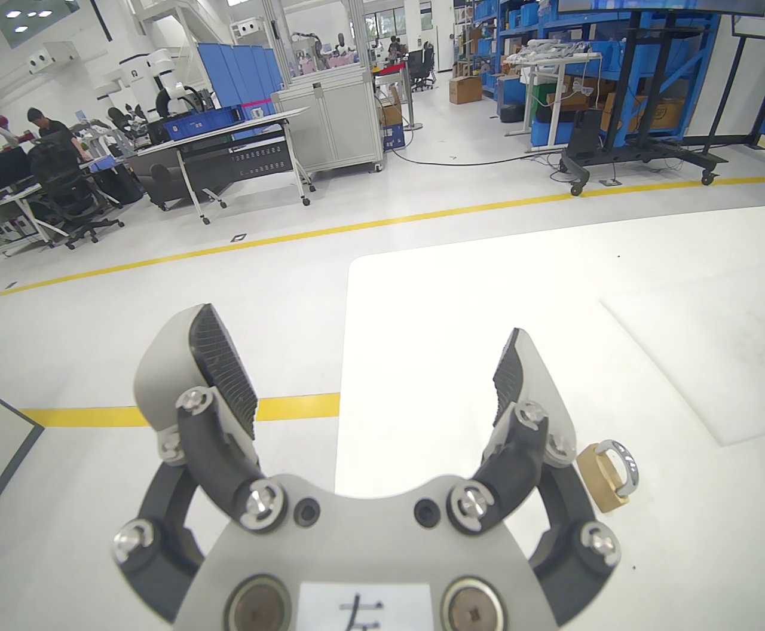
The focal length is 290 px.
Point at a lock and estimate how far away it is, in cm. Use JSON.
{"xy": [603, 474], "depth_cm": 20.5}
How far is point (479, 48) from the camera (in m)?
3.858
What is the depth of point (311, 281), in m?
1.659
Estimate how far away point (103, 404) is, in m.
1.274
